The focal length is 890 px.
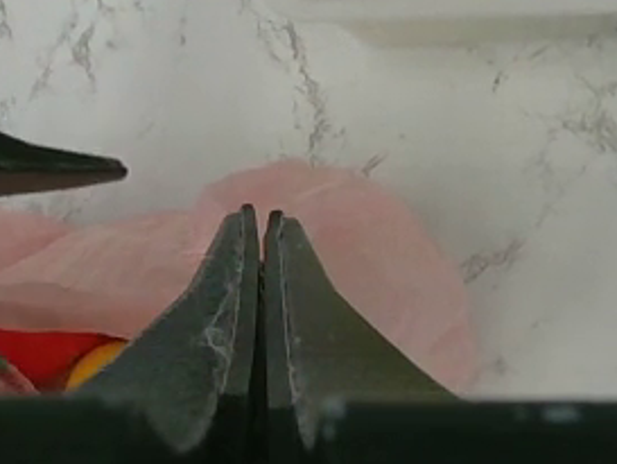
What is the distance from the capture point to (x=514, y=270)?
0.48 meters

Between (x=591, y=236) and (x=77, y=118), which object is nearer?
(x=591, y=236)

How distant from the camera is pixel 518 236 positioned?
48.8 centimetres

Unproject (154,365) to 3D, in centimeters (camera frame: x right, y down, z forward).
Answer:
(-1.5, 1.3, 8.8)

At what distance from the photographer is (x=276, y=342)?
9.5cm

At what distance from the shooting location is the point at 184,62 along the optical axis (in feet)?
1.86

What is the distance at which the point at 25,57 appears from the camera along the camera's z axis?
596 mm

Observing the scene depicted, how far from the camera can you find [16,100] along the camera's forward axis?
588mm

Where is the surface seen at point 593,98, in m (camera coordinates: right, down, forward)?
(0.160, -0.076, 0.499)

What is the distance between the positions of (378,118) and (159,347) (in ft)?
1.45

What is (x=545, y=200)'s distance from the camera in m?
0.49

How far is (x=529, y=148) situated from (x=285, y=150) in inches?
5.58

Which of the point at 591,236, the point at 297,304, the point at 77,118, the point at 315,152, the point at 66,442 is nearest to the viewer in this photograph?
the point at 66,442

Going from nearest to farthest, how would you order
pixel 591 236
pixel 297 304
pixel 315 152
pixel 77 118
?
pixel 297 304 < pixel 591 236 < pixel 315 152 < pixel 77 118

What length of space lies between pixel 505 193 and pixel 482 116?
4.8cm

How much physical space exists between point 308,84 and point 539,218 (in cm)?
15.9

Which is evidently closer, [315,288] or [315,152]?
[315,288]

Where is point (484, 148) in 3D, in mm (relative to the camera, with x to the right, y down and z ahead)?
(100, -48, 505)

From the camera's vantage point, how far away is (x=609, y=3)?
403 mm

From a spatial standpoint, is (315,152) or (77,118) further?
(77,118)

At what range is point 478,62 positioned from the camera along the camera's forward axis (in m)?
0.52

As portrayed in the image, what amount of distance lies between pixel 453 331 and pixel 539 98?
14.4 centimetres

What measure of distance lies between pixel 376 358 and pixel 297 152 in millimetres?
444
